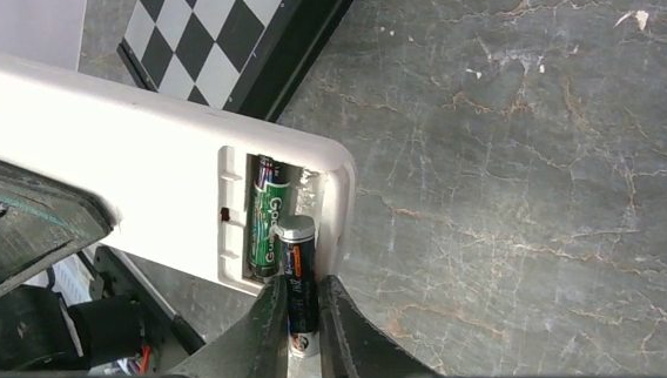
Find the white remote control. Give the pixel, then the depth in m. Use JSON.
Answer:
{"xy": [143, 168], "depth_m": 0.141}

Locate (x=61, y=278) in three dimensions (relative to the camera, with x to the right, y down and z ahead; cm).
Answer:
(-34.4, 11.3, 61.7)

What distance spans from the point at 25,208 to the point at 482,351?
8.92 inches

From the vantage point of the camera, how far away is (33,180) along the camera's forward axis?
0.151 meters

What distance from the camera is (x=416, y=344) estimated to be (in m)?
0.297

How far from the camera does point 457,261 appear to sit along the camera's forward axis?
27.8cm

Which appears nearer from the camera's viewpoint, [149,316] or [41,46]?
[149,316]

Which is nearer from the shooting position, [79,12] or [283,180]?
[283,180]

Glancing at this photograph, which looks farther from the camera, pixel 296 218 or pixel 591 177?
pixel 591 177

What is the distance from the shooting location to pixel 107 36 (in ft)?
1.701

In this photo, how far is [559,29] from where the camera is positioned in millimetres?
243

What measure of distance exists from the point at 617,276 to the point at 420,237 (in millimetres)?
100

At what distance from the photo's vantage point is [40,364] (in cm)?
38.1

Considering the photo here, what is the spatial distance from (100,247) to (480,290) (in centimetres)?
42.4

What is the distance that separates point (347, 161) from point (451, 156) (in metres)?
0.160

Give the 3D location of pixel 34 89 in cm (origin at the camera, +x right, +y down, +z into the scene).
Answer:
(-8.4, -2.8, 14.0)

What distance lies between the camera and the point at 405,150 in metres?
0.297

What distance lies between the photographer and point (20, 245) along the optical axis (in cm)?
16.3
